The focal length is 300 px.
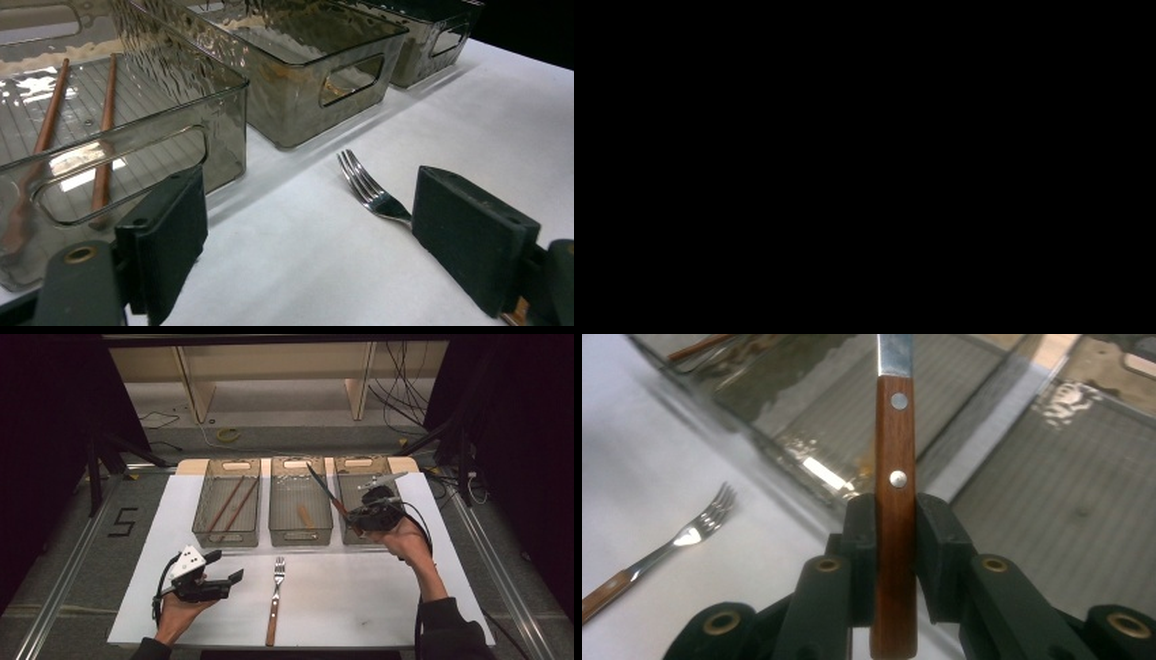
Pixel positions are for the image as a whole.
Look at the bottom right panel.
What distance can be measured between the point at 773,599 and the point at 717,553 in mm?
64

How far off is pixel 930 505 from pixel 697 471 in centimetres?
26.7

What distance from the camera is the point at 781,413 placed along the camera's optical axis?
0.29 m

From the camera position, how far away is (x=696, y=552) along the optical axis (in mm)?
246

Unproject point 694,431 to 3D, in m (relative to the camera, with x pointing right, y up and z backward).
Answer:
(-0.179, 0.068, -0.302)

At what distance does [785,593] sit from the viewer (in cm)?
22.6

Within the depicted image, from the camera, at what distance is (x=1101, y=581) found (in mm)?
210

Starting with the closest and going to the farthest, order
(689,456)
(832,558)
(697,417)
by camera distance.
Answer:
(832,558) → (689,456) → (697,417)

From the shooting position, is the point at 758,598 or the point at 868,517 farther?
the point at 758,598

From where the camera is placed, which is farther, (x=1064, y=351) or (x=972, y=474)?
(x=1064, y=351)

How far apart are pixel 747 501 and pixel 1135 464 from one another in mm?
334

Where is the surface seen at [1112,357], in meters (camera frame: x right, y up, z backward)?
(0.230, 0.131, -0.276)

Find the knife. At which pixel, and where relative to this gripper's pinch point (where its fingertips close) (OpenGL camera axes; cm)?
(895, 470), offset (-0.1, 1.4, 2.6)

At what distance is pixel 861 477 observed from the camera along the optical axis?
26.2 centimetres

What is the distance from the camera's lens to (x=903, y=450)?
86 mm

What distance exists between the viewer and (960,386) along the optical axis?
29.7 cm

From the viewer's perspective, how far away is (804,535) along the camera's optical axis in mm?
245

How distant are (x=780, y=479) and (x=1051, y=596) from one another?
0.24 meters
